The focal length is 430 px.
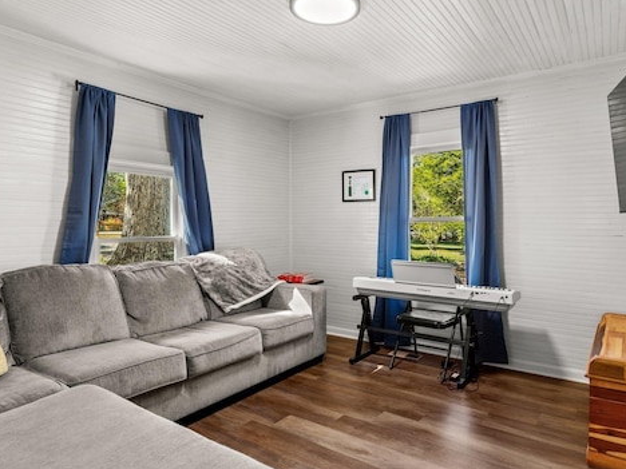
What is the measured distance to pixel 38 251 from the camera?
3.26m

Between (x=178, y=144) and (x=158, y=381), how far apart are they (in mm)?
2226

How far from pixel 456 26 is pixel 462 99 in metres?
1.27

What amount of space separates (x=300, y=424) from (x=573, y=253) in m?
2.55

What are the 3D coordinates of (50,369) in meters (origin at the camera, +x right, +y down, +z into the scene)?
(-1.40, 0.73, 2.46)

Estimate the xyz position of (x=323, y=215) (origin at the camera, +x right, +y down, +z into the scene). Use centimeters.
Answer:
(13, -22, 502)

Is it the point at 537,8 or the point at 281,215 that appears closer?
the point at 537,8

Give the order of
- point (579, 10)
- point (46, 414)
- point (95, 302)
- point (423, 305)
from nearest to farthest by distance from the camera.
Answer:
point (46, 414), point (579, 10), point (95, 302), point (423, 305)

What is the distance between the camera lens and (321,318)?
3.92m

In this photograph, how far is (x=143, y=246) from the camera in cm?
397

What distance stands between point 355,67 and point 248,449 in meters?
2.93

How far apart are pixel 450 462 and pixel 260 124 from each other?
388 centimetres

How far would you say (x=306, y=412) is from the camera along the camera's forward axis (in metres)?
2.94

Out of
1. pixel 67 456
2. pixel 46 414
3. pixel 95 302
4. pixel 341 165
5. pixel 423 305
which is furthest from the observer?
pixel 341 165

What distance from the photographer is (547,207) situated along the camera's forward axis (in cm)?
352

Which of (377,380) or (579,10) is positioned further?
(377,380)

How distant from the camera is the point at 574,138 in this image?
11.1 feet

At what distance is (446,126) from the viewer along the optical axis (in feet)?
13.5

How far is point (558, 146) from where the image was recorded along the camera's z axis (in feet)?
11.3

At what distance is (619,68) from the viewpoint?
3.17 metres

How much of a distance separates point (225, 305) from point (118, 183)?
1376mm

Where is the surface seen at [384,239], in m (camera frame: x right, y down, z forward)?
(0.74, 0.06, 4.38)
